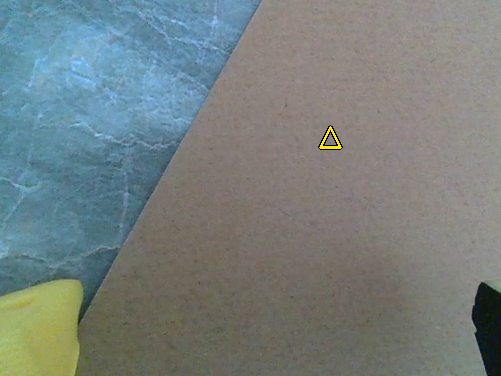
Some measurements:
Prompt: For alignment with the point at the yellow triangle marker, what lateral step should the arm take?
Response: Probably 1.2 cm to the right.

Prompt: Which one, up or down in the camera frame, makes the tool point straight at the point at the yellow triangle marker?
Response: Go up to aim at the point at the yellow triangle marker.

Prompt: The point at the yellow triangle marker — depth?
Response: The camera is 11.5 cm from the point at the yellow triangle marker.

